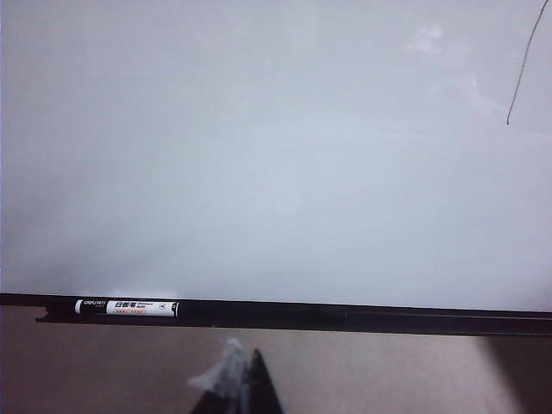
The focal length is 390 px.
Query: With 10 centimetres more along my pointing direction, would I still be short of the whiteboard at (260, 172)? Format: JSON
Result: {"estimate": true}
